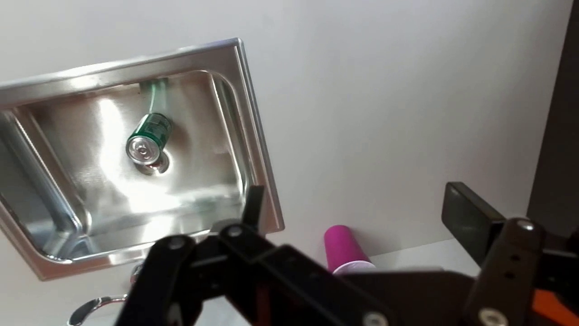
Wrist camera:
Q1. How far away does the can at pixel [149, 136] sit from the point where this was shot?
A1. 54.7 cm

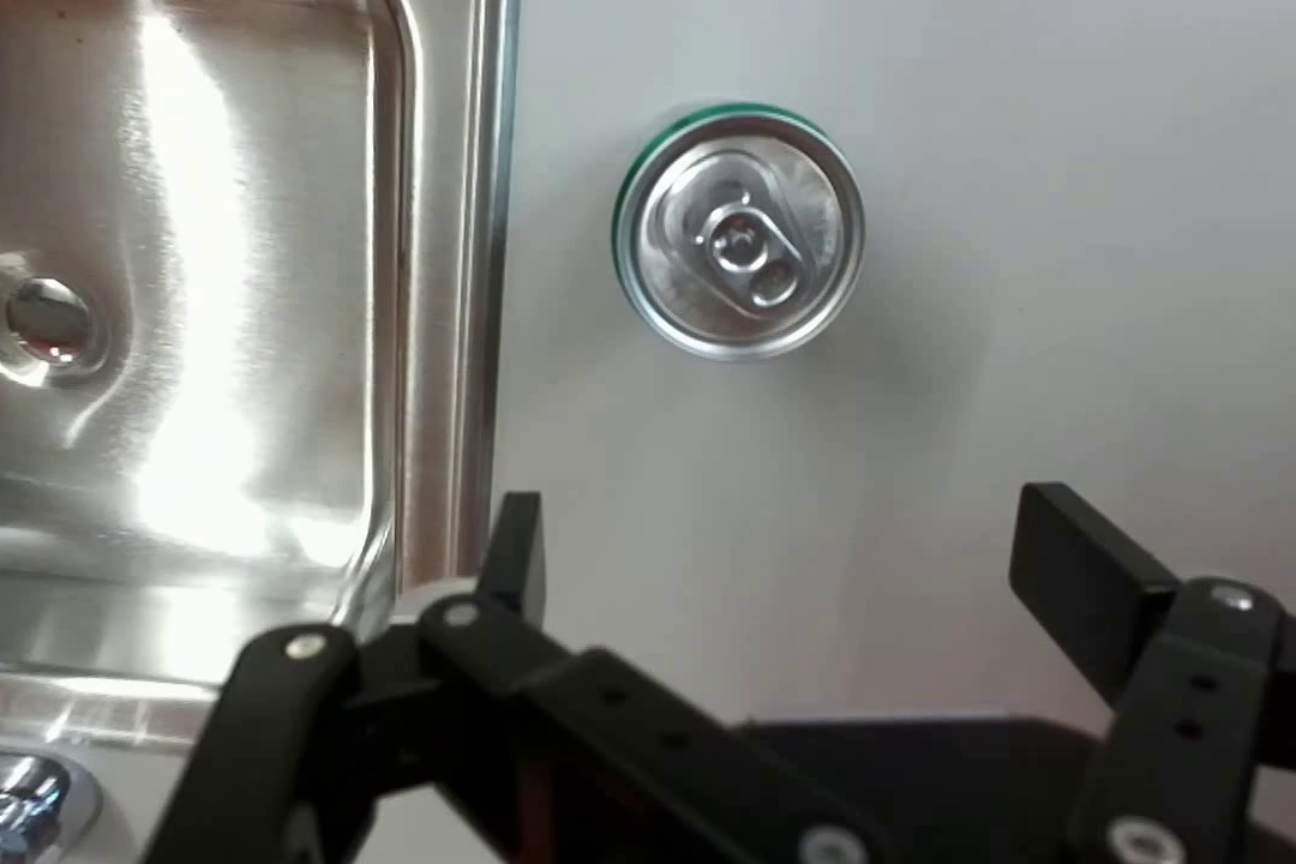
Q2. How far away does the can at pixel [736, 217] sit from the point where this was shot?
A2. 27.4 cm

